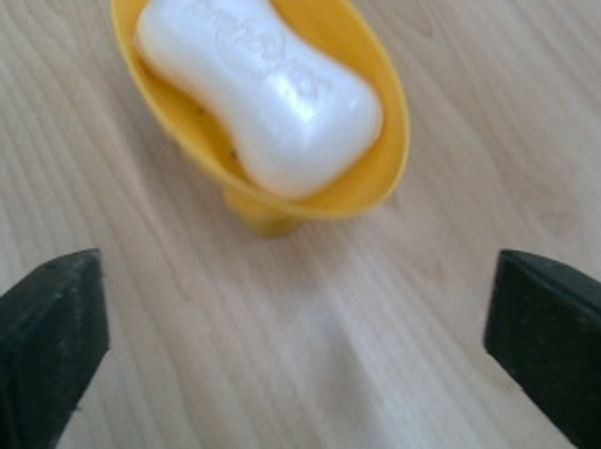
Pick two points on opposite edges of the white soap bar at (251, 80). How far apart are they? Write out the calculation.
Actual size ≈ 3.8 cm
Edge pixels: (215, 117), (297, 35)
Size in the image = √((297 − 215)² + (117 − 35)²) = 116 px
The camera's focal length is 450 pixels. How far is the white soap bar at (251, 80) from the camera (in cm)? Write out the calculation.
Distance from the camera = focal length × actual size / size in the image = 450 × 3.8 / 116 = 14.7 cm
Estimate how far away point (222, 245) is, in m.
0.185
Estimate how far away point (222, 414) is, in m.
0.166
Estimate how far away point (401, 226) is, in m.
0.188
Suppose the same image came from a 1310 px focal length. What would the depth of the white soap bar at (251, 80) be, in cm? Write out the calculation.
Distance from the camera = focal length × actual size / size in the image = 1310 × 3.8 / 116 = 42.9 cm
